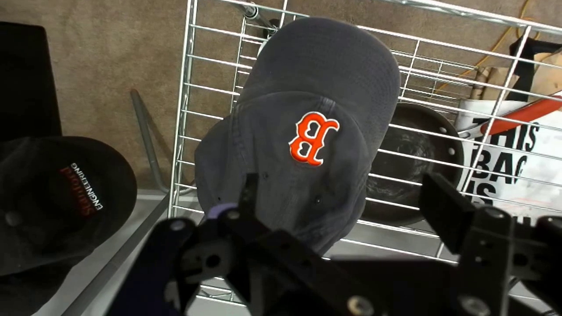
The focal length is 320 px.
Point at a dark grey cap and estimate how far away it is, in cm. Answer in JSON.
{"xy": [299, 135], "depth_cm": 30.2}
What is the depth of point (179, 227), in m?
0.11
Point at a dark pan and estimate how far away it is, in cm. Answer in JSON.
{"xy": [416, 144], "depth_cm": 67.7}
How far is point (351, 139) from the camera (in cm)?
30.4
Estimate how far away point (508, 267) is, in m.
0.08
